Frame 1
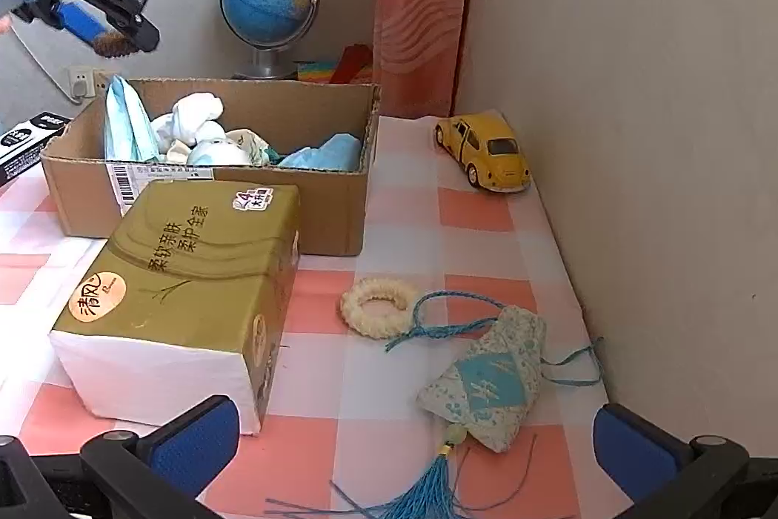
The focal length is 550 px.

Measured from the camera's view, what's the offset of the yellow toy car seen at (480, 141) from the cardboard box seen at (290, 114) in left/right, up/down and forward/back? right by 6.0 inches, down by 0.8 inches and forward by 0.5 inches
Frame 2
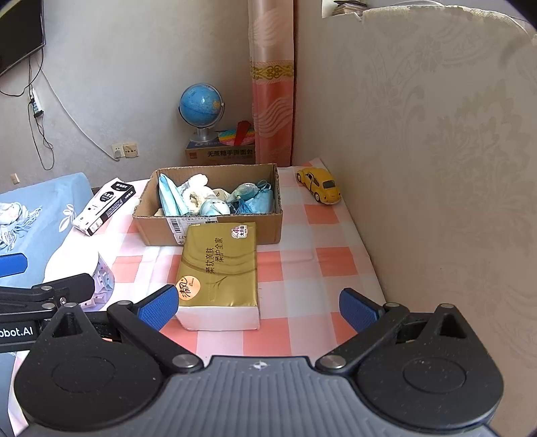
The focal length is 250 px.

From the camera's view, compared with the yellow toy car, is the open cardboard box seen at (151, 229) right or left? left
